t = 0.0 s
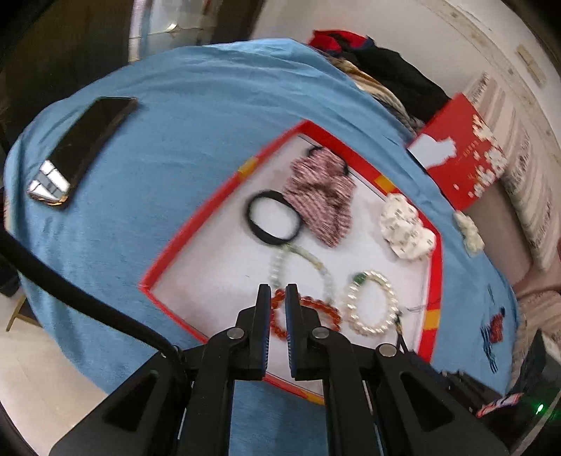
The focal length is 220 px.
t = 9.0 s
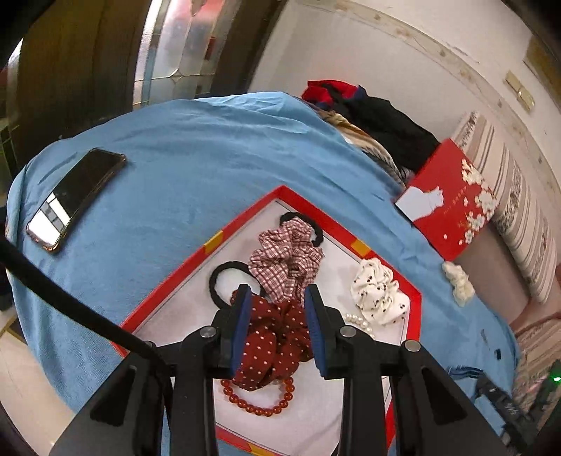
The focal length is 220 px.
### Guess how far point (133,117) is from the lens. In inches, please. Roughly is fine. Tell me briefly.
Roughly 11 inches from the viewpoint.

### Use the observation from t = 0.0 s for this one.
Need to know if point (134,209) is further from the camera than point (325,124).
No.

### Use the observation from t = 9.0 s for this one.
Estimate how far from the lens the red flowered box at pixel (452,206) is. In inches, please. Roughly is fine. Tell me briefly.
It's roughly 16 inches from the lens.

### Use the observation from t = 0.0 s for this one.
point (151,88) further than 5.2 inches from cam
Yes.

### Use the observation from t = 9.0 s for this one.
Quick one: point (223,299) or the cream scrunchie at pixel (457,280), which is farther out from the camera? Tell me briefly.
The more distant is the cream scrunchie at pixel (457,280).

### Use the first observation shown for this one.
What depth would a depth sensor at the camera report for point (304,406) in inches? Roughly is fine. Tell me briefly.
It's 5 inches away.

